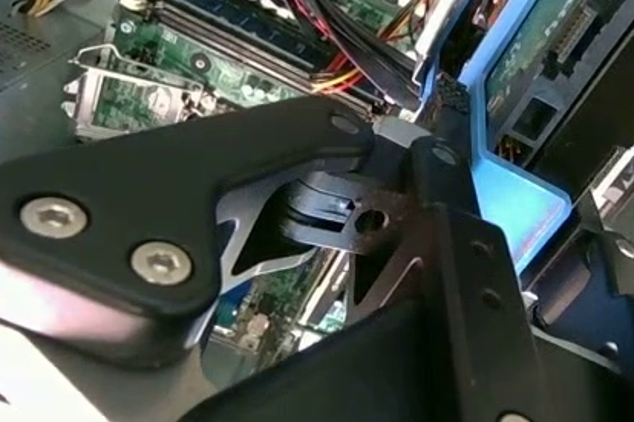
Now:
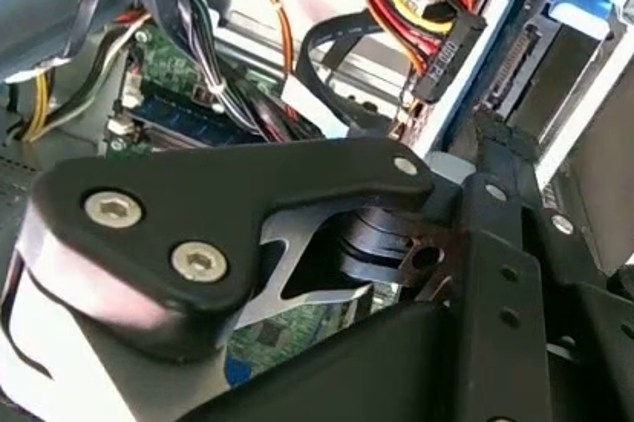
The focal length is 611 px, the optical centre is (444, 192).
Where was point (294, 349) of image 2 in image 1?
hidden
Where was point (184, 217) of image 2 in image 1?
on the gripper
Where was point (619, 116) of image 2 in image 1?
out of view
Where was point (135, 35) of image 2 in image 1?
out of view
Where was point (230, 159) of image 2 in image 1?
on the gripper
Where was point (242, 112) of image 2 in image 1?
out of view
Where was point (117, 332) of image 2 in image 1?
on the gripper
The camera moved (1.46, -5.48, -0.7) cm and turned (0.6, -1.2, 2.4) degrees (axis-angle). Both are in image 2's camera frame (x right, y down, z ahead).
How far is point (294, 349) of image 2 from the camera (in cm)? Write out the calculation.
Match in image 1: hidden, so can't triangulate
Estimated depth ≈ 43.9 cm
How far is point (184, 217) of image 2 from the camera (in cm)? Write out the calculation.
Match in image 1: it moves with the camera, so can't triangulate
Estimated depth ≈ 7.7 cm
